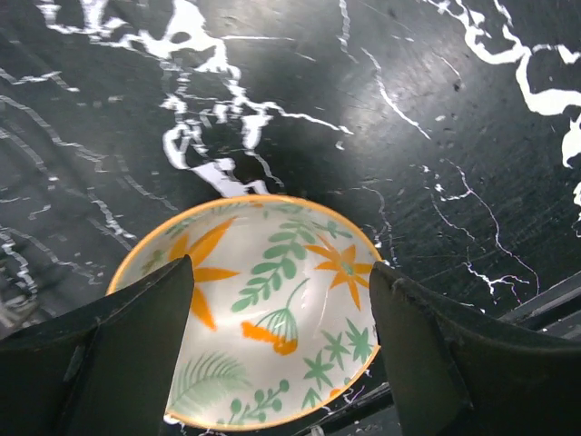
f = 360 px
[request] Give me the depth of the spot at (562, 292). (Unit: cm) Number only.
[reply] 21.6
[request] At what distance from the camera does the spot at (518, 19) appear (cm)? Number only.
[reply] 15.3
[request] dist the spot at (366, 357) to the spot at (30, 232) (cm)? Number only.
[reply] 18.9
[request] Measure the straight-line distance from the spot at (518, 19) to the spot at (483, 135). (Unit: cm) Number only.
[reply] 5.1
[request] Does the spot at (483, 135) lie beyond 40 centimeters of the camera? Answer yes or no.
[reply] no
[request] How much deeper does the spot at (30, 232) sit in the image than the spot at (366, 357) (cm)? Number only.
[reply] 2.9
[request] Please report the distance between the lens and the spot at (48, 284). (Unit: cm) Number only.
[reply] 20.8
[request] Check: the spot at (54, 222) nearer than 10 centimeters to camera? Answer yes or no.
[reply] no
